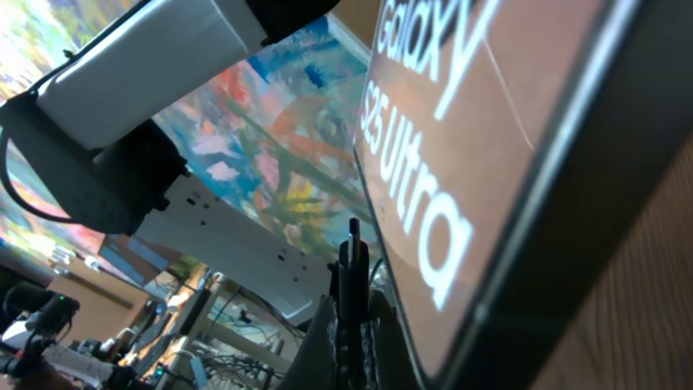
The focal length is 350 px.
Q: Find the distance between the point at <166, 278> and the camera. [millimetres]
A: I'd say 2294 mm.
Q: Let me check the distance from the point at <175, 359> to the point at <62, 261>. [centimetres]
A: I'd say 297.4 cm.
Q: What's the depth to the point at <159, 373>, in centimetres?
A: Roughly 137.9 cm.
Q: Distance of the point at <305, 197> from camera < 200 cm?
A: Yes.
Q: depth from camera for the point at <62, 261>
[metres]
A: The depth is 3.469 m.
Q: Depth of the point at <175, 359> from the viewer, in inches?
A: Roughly 55.0 in from the viewpoint.
